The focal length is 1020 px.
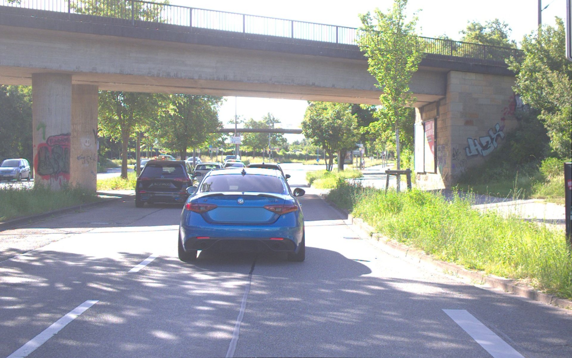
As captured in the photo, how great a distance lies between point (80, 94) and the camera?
36244 millimetres

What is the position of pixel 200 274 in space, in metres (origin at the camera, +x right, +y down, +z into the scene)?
(-1.12, 1.32, 13.74)

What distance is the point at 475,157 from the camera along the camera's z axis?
47.9 meters

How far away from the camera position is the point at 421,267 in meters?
15.5

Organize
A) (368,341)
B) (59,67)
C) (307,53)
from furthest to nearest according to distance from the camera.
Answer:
1. (307,53)
2. (59,67)
3. (368,341)

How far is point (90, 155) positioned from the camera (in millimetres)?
41186

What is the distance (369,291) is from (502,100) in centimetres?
3871

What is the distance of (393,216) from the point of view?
2103cm

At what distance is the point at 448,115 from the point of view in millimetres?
50836

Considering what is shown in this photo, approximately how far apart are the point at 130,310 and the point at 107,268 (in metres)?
3.83

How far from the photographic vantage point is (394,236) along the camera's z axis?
19853mm

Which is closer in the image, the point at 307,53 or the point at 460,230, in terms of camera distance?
the point at 460,230

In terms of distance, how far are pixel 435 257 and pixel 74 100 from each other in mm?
22576

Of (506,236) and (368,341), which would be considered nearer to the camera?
(368,341)

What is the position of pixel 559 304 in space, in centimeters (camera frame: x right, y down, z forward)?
(295, 138, 1094)

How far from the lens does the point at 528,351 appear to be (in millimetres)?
8434

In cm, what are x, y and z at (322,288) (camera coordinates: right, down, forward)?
(46, 136, 1239)

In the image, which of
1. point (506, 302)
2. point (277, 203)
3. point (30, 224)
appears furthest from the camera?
point (30, 224)

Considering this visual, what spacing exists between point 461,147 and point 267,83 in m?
10.9

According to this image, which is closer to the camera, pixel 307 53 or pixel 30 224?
pixel 30 224

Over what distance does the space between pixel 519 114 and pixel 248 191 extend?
38.3m

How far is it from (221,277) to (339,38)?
29022 mm

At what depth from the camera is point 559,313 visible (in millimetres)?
10710
